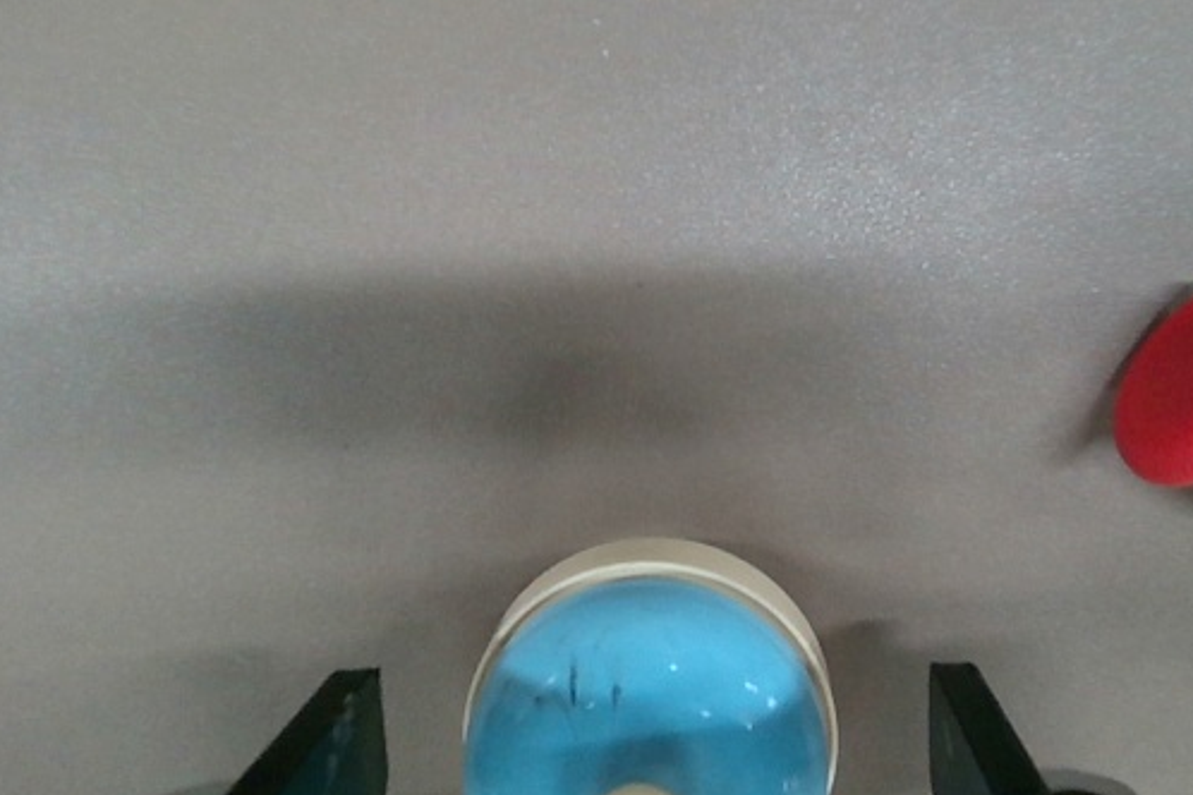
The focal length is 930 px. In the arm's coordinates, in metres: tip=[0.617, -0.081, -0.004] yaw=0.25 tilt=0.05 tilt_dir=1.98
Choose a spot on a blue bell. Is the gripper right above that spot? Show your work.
Blue bell: pixel (648, 745)
Going straight down, the gripper lands at: (655, 683)
Gap right in the image ≈ 0.001 m
Gap up in the image ≈ 0.005 m (as if seen from straight overhead; perspective puts the point's pixel below the landing spot)
Image right, in the arm's axes = (cos(yaw), sin(yaw)) = (cos(0.25), sin(0.25)) = (0.969, 0.247)
Image up, in the arm's axes = (-sin(yaw), cos(yaw)) = (-0.247, 0.969)
Move = gap right × image right + gap up × image up = 0.001 × (0.969, 0.247) + 0.005 × (-0.247, 0.969) = (0.000, 0.005) m
Goal = tip + move = (0.617, -0.081) + (0.000, 0.005) = (0.617, -0.076) m
Length of the move = √(0.000² + 0.005²) = 0.005 m
Lined up (within 0.02 m)? 0.005 < 0.02, so yes
